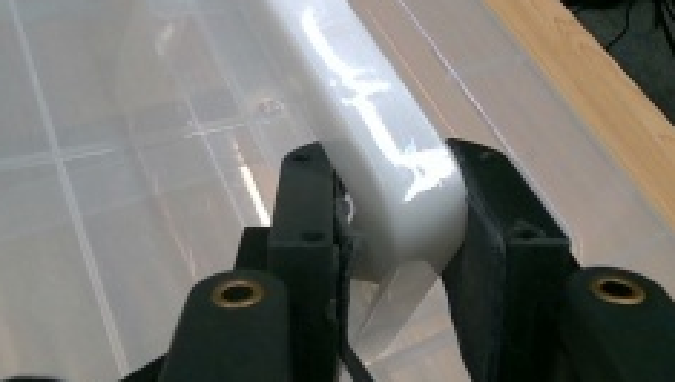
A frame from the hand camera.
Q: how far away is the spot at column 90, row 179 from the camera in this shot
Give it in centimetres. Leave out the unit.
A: 28.0
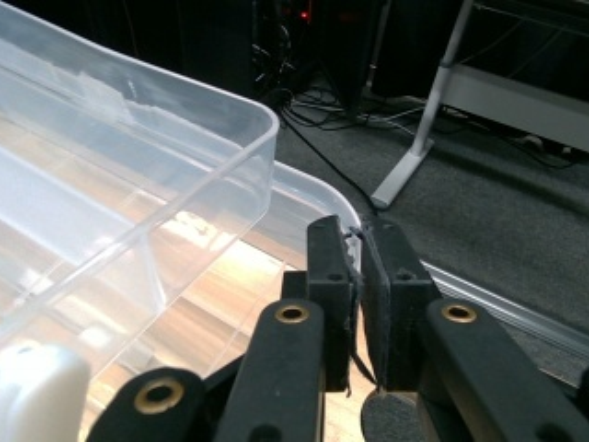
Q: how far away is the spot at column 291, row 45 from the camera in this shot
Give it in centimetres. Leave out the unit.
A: 167.9
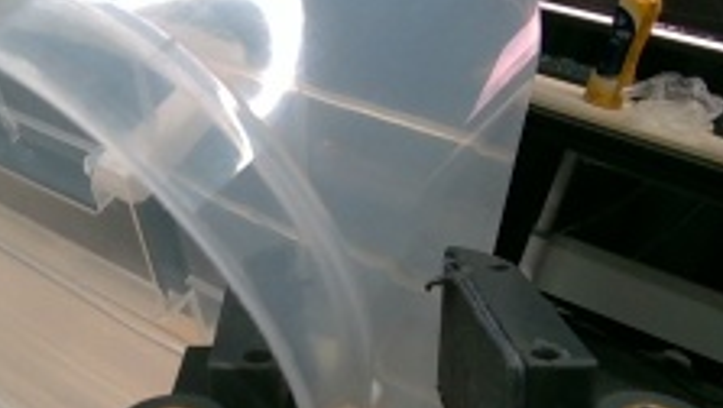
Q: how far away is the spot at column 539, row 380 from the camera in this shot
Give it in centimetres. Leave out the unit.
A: 7.5
